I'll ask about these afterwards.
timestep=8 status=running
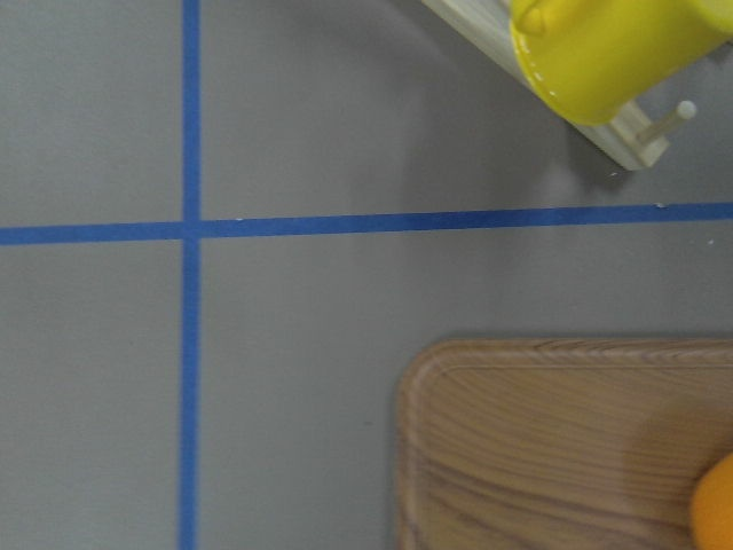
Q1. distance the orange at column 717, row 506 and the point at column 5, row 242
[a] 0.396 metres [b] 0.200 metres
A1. [a]

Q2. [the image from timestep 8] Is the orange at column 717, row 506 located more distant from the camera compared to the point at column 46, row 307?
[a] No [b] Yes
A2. [a]

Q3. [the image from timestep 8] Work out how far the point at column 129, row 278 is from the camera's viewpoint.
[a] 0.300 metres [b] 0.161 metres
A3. [a]

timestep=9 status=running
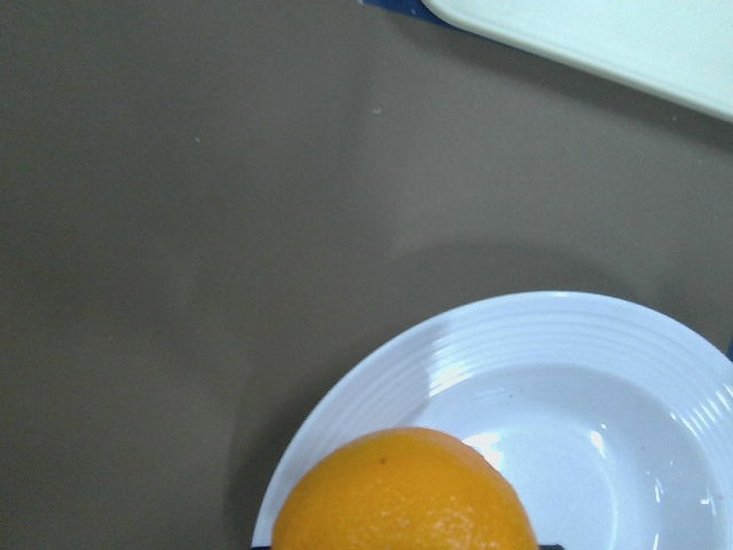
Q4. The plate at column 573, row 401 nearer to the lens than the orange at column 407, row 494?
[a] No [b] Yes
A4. [a]

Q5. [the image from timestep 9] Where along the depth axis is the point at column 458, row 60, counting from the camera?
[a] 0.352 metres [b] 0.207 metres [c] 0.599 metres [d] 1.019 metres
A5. [b]

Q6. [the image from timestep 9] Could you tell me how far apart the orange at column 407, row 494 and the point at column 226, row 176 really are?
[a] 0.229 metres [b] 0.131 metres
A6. [b]

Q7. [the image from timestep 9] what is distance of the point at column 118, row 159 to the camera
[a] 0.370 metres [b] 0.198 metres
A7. [b]

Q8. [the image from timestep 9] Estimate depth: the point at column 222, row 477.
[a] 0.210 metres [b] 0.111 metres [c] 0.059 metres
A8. [a]

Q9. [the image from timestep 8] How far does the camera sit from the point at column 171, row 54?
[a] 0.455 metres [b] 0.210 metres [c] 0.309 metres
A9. [c]

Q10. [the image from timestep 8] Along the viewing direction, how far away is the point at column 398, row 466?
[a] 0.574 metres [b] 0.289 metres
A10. [b]

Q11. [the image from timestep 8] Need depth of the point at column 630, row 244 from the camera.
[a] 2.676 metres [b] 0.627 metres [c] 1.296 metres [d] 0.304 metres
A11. [d]

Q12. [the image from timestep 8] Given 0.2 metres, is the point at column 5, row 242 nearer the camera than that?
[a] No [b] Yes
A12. [a]

